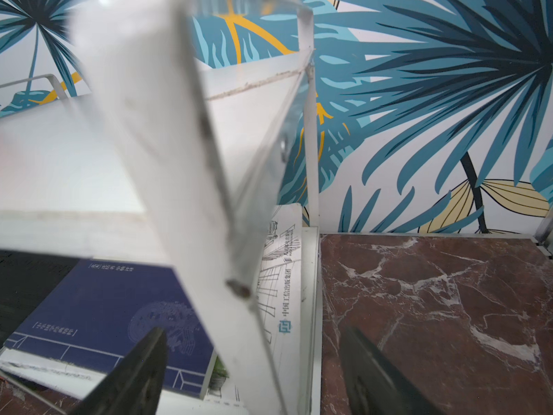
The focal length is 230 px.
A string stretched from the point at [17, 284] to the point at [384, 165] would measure 74.0cm.
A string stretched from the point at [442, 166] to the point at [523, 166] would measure 11.6cm.
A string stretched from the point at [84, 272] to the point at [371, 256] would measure 45.5cm.
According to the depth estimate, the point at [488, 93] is 38.5cm from the camera.
